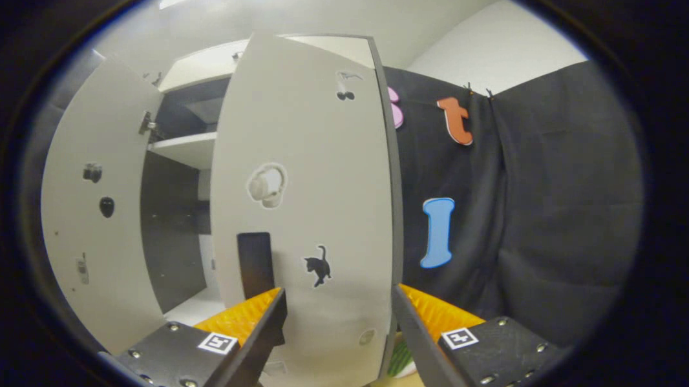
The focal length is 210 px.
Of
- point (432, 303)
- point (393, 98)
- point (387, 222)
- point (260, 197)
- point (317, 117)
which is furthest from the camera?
point (393, 98)

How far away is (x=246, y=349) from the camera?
0.199 ft

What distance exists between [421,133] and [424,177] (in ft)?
0.699

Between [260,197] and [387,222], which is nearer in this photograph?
[260,197]

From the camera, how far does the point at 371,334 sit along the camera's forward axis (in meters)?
0.289

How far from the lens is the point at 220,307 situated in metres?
0.426

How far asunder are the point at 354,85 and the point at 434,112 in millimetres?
678

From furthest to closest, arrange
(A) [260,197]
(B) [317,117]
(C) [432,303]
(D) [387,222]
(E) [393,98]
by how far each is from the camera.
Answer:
(E) [393,98], (D) [387,222], (B) [317,117], (A) [260,197], (C) [432,303]

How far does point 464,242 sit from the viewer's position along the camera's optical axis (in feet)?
2.634

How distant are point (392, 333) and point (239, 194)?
15.43 inches

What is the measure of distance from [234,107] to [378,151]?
0.732ft

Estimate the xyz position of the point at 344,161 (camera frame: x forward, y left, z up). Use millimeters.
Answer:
(281, -1, 50)

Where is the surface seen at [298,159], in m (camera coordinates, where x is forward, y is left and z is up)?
(0.236, 0.053, 0.045)

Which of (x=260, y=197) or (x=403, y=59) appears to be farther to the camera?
(x=403, y=59)

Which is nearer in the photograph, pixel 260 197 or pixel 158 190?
pixel 260 197

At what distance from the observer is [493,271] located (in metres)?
0.841

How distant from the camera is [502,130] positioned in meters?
0.874

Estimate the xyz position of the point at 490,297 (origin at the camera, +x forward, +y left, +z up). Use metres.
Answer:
(0.816, -0.841, -0.644)

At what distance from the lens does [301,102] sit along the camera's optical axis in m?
0.241

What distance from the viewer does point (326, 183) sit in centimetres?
26.0

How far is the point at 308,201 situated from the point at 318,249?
6.8 cm

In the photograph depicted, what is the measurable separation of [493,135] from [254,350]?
50.10 inches

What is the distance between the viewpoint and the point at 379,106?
34.0 centimetres
